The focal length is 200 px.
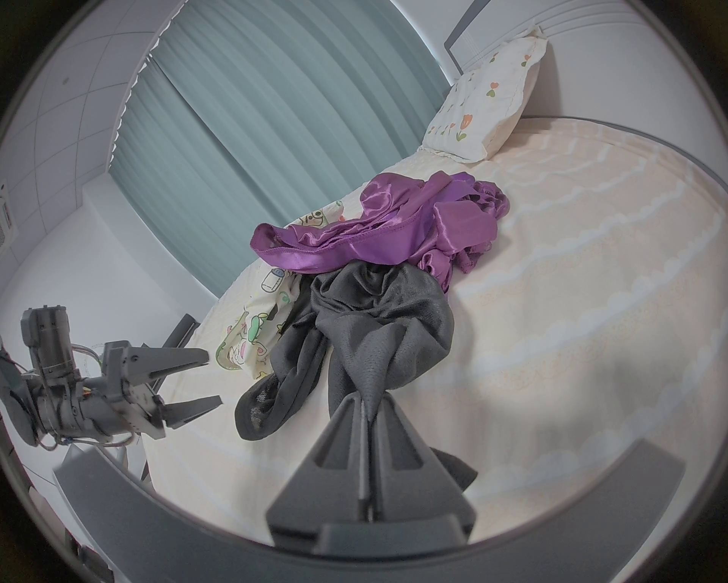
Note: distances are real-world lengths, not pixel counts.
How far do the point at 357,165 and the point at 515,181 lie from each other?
126.6 cm

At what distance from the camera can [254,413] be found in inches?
5.90

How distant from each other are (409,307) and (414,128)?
57.63 inches

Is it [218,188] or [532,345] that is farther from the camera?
[218,188]

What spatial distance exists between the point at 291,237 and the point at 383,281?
152mm

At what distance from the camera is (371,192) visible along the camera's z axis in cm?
24.9

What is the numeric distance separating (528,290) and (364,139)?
56.14 inches

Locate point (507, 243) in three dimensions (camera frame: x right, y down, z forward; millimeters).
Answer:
(153, -51, 177)

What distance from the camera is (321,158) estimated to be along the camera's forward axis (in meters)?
1.221

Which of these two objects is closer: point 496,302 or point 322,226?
point 496,302

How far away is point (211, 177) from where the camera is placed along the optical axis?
1.326 meters

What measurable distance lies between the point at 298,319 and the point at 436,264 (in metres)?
0.188

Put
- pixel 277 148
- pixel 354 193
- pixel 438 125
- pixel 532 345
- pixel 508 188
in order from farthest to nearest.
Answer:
pixel 277 148, pixel 354 193, pixel 438 125, pixel 508 188, pixel 532 345

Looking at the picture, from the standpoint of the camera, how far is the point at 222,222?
1.651m

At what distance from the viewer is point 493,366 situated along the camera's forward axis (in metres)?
0.116

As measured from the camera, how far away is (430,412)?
120 mm

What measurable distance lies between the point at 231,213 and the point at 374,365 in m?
2.081

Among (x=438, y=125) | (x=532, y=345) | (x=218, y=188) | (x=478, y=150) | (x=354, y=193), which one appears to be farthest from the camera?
(x=218, y=188)

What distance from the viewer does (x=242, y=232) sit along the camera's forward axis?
1.710 meters

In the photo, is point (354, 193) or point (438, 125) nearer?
point (438, 125)

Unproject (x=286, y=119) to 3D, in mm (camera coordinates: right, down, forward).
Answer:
(-530, -1188, 1034)

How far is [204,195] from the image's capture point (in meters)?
1.446

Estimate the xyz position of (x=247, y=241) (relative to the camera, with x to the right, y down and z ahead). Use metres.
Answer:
(-1.166, -0.502, 1.763)
